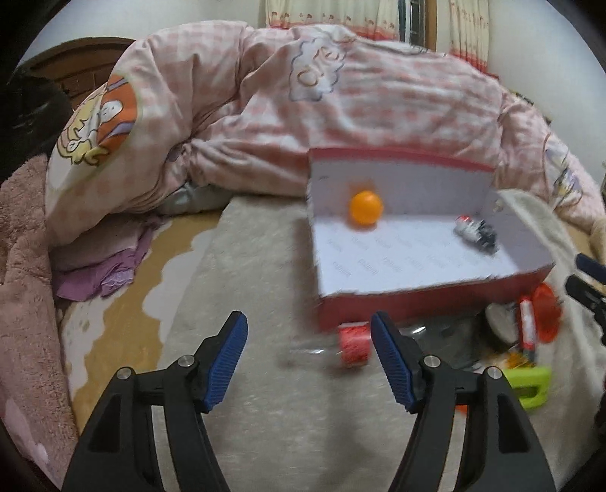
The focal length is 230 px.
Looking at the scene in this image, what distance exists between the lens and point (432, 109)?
24.6 cm

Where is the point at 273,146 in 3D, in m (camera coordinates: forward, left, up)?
(0.270, 0.043, 0.137)

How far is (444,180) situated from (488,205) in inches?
3.84

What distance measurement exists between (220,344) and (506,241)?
1.177 ft

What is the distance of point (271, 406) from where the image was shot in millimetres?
134

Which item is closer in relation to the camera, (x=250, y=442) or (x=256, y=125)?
(x=250, y=442)

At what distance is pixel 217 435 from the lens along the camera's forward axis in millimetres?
115

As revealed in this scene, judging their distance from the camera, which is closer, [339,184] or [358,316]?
[358,316]

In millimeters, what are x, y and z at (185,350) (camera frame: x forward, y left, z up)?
(165, 104, -81)

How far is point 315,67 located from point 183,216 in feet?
1.000

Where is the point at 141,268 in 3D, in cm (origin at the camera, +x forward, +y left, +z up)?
(25.0, 22.0, -2.0)

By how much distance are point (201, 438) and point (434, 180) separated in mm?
331

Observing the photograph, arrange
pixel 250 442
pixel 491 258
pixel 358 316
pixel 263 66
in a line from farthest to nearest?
pixel 263 66
pixel 491 258
pixel 358 316
pixel 250 442

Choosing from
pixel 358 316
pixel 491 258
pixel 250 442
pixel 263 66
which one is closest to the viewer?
pixel 250 442

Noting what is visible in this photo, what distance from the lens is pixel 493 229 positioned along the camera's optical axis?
26.8 centimetres

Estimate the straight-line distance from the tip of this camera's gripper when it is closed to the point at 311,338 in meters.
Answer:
0.054

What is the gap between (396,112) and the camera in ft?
0.828

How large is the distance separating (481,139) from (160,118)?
47.5 cm

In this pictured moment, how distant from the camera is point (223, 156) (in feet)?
0.912

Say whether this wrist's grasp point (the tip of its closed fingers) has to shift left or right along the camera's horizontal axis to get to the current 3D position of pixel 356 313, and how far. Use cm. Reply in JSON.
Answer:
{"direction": "right", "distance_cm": 3.5}

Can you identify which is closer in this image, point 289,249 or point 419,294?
point 419,294

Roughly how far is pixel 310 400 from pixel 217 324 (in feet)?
0.329

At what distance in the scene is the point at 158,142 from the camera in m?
0.231

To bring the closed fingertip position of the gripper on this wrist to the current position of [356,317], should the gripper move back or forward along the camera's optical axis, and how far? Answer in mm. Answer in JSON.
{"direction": "forward", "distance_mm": 36}

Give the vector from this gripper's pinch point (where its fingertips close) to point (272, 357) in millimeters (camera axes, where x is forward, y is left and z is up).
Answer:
(32, 27, -43)

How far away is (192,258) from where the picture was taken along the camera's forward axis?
265mm

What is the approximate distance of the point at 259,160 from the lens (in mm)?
278
